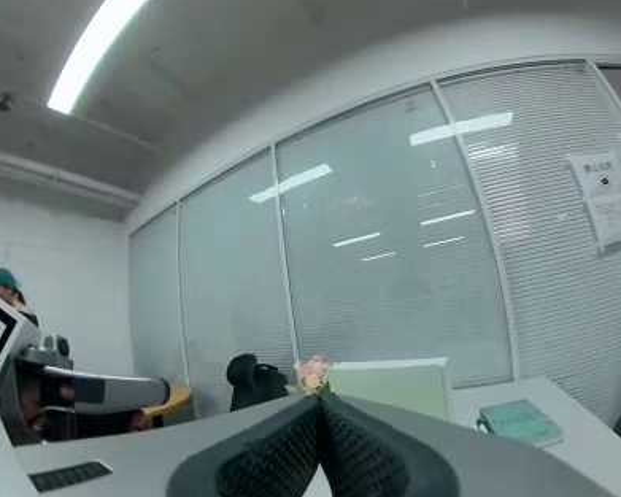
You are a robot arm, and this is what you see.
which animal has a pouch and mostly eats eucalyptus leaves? that's the koala.
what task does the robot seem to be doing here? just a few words handling a small bunch of flowers
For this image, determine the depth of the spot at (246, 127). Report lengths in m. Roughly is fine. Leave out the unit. 1.9
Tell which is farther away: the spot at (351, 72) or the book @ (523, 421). spot at (351, 72)
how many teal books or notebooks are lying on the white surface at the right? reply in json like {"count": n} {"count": 1}
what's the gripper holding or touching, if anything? it seems to have a small pinkish flower bunch at the tips of its fingers.
